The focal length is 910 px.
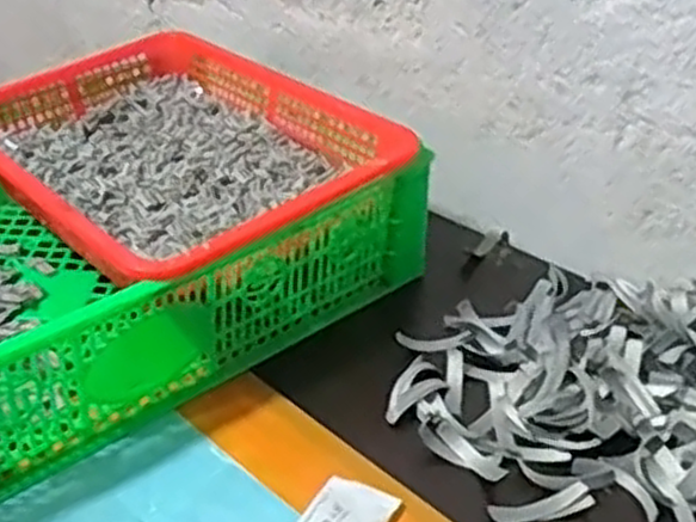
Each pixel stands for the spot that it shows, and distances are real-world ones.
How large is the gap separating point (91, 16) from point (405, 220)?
0.601 metres

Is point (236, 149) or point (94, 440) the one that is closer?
point (94, 440)

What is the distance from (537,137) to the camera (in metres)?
0.676

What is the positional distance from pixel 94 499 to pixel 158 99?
14.50 inches

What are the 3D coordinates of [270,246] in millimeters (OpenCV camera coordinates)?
(-48, -9, 554)

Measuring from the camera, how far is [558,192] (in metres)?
0.688

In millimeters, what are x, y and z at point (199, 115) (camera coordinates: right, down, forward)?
(-118, -116, 715)

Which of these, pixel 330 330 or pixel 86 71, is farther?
pixel 86 71

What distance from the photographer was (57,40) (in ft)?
3.638

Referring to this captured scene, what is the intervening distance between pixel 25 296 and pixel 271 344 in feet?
0.562

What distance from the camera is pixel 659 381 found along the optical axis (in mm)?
566

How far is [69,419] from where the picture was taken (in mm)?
505

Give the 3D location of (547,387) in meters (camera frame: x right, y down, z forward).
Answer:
(0.117, 0.076, 0.568)

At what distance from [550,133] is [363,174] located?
6.66 inches

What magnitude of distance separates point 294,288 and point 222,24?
35.5 cm

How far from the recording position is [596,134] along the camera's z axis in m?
0.645

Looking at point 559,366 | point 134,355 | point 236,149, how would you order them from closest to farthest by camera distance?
point 134,355, point 559,366, point 236,149

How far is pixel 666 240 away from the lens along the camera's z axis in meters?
0.644

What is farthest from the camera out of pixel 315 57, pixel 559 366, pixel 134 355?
pixel 315 57

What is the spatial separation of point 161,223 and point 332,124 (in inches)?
5.78

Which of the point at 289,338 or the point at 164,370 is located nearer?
the point at 164,370

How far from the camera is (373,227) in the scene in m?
0.625

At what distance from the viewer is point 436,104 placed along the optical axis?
0.718 meters
